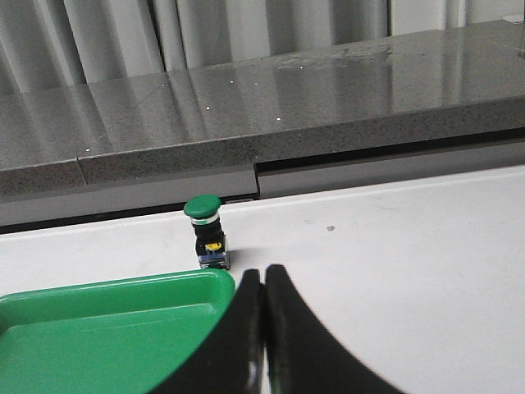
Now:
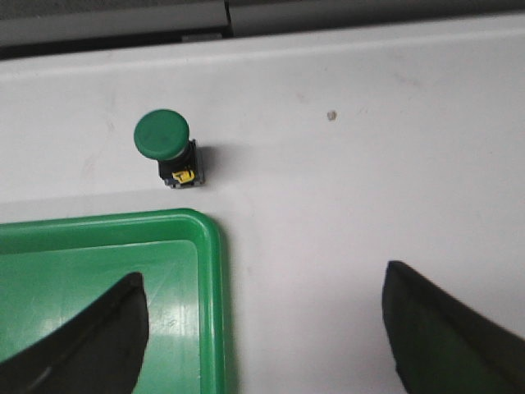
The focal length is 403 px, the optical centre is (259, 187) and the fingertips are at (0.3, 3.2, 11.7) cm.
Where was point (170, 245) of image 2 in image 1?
[193, 307]
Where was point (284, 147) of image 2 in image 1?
[293, 246]
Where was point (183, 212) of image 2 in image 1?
[208, 271]
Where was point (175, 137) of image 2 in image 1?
[210, 204]
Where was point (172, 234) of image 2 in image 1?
[197, 296]
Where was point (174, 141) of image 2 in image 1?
[209, 206]
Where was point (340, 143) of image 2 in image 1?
[337, 241]
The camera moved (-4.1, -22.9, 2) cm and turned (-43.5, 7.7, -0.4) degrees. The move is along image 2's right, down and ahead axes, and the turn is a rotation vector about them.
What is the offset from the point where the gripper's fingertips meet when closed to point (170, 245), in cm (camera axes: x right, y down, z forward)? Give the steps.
Match in image 1: (193, 307)
Lens distortion: small
Corrected for the turn = (193, 307) rotated by (43.5, -7.7, 0.4) degrees = (126, -20)
Shift in y = -20 − 245 = -265 px
Pixels from centre = -20 − 187 = -207 px
Depth = (focal length × move down − pixels from centre × move ahead) ÷ shift = (403 × (-22.9) − (-207) × 2) ÷ (-265) = (-9228.7 − (-414)) ÷ (-265) = -8814.7 ÷ (-265) = 33.3 cm
Right of the camera = (x − centre x) × depth ÷ focal length = (170 − 259) × 33.3 ÷ 403 = -7.4 cm
Down from the camera = (y − centre y) × depth ÷ focal length = (245 − 187) × 33.3 ÷ 403 = 4.8 cm
Offset = (right, down, depth) − fingertips = (-7.4, 4.8, 33.3) − (0.3, 3.2, 11.7) = (-7.7, 1.6, 21.6) cm
Between the fingers? no
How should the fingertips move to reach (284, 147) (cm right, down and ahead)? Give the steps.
Match in image 1: (293, 246)
Lens distortion: small
Corrected for the turn = (293, 246) rotated by (43.5, -7.7, 0.4) degrees = (238, -97)
Shift in y = -97 − 147 = -244 px
Pixels from centre = -97 − 187 = -284 px
Depth = (focal length × move down − pixels from centre × move ahead) ÷ shift = (403 × (-22.9) − (-284) × 2) ÷ (-244) = (-9228.7 − (-568)) ÷ (-244) = -8660.7 ÷ (-244) = 35.5 cm
Right of the camera = (x − centre x) × depth ÷ focal length = (284 − 259) × 35.5 ÷ 403 = 2.2 cm
Down from the camera = (y − centre y) × depth ÷ focal length = (147 − 187) × 35.5 ÷ 403 = -3.5 cm
Offset = (right, down, depth) − fingertips = (2.2, -3.5, 35.5) − (0.3, 3.2, 11.7) = (1.9, -6.7, 23.8) cm
Between the fingers? no
